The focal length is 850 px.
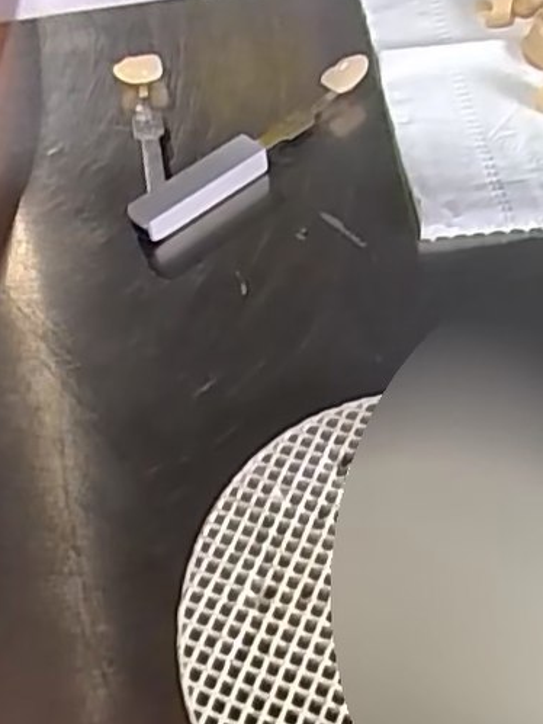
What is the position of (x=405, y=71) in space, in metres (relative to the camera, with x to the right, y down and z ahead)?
(0.033, -0.070, 0.205)

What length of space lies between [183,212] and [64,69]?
0.206ft

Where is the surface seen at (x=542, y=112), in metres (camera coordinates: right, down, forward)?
(0.063, -0.058, 0.197)

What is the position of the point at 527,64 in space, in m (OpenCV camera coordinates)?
(0.063, -0.072, 0.205)

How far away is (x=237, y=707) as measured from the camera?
123 millimetres

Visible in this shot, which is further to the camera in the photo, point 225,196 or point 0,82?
point 0,82

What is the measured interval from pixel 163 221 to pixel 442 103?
0.238ft

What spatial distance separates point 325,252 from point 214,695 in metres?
0.094

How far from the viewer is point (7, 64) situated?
0.221m

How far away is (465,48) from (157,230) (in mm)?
92

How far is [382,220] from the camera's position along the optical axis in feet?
0.596

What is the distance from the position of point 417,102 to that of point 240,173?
0.155 feet

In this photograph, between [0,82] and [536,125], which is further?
[0,82]

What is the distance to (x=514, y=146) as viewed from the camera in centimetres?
19.1

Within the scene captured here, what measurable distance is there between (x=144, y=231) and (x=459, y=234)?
0.067 m

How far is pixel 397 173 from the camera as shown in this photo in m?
0.187

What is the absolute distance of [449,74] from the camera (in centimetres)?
20.5

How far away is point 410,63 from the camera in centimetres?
20.7

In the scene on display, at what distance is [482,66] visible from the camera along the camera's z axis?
20.7cm

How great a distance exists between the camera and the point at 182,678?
4.95 inches
